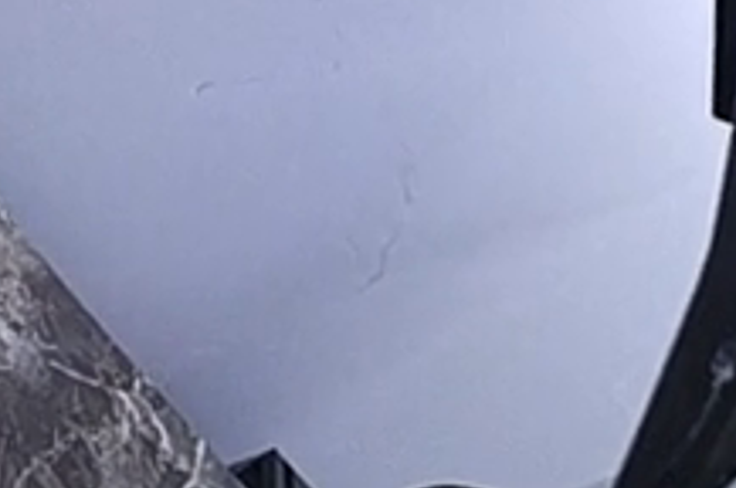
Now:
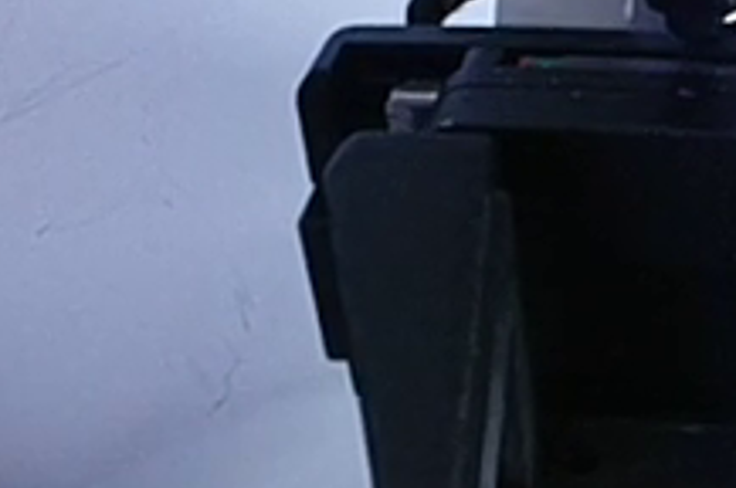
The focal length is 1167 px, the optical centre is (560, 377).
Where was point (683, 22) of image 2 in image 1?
moved
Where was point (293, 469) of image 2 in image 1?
[442, 352]
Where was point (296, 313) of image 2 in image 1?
[461, 188]
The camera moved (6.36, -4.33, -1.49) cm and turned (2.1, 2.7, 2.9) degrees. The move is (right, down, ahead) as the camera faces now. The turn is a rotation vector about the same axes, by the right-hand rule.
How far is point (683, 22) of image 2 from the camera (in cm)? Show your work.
Match in image 1: it moved, so can't triangulate
Estimated depth ~ 15.1 cm
